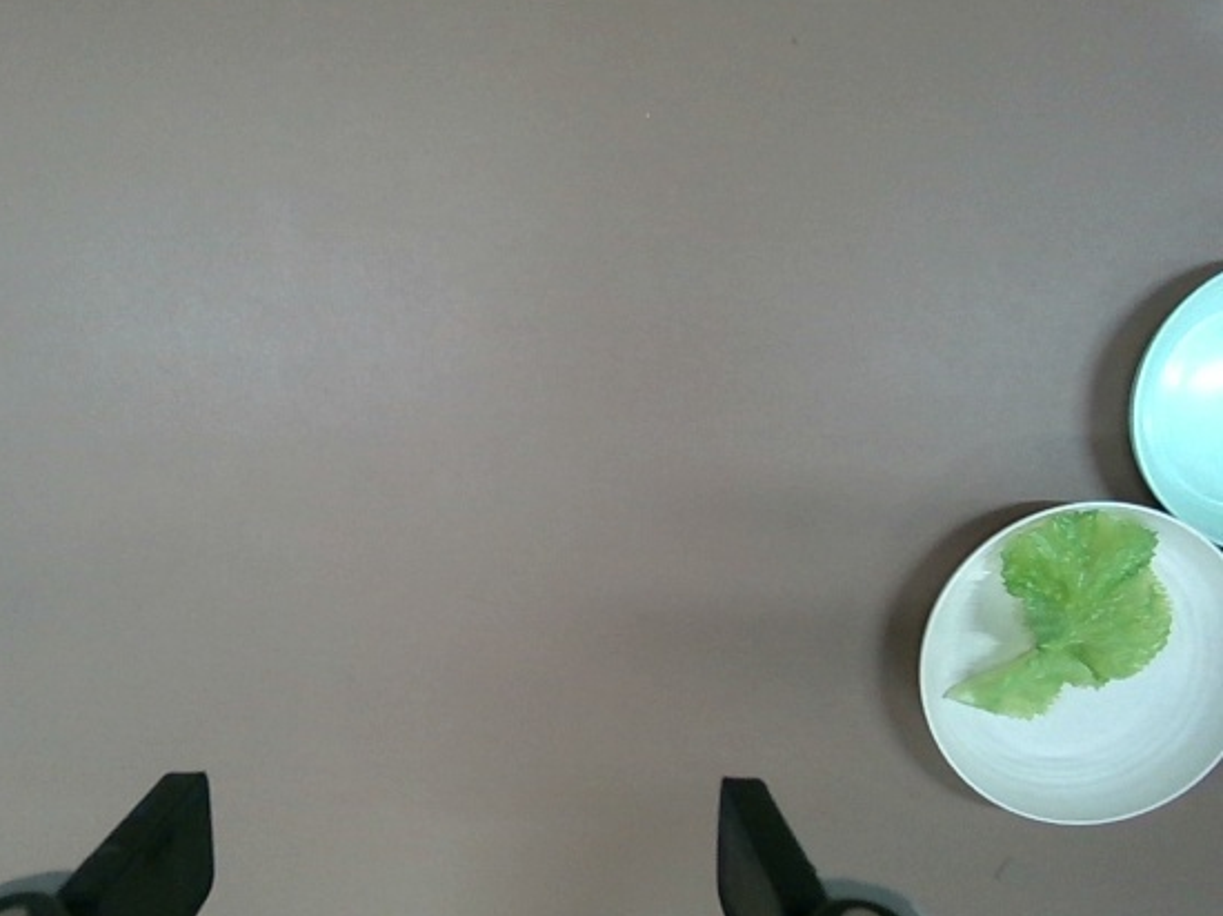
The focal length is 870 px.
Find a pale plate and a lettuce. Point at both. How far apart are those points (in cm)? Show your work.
Pale plate: pixel (1117, 748), depth ≈ 60.1 cm
Lettuce: pixel (1077, 570), depth ≈ 57.8 cm
Difference in the image plane ≈ 13.5 cm
Depth difference = 60.1 - 57.8 = 2.3 cm
Distance = sqrt(difference in the image plane^2 + depth difference^2) = sqrt(13.5^2 + 2.3^2) = 13.7 cm
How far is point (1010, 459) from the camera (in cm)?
59.0
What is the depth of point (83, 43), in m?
0.579
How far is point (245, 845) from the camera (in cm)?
64.5
